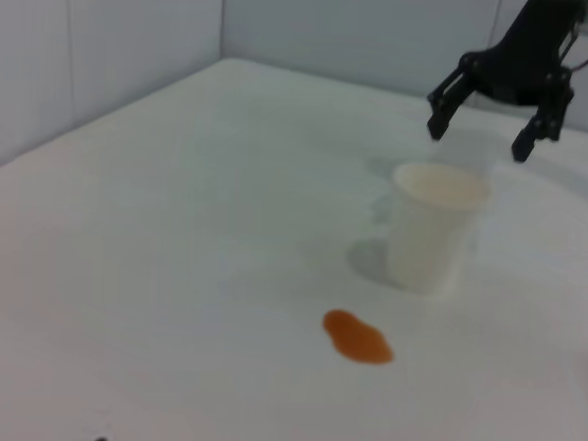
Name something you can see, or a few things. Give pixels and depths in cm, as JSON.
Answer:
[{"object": "stains", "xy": [357, 337], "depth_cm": 42.5}]

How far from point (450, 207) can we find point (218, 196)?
0.217 meters

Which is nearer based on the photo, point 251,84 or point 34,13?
point 34,13

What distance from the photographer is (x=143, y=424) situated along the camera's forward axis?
1.100ft

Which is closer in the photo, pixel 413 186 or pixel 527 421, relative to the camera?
pixel 527 421

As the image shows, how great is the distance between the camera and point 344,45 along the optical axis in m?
0.914

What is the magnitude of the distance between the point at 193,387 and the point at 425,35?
66.1 centimetres

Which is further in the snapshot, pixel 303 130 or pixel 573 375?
pixel 303 130

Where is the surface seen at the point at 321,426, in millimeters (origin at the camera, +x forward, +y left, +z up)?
(352, -15, -112)

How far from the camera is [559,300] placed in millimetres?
504

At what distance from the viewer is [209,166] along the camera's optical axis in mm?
622

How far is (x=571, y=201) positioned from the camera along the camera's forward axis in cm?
67.5

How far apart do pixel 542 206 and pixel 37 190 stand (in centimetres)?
47.5

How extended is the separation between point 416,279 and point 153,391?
21.3 centimetres

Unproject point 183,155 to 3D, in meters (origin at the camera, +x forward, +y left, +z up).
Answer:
(0.636, 0.109, 0.065)

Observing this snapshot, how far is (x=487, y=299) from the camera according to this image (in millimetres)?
489

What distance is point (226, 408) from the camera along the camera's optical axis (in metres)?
0.353

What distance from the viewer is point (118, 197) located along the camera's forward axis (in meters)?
0.540
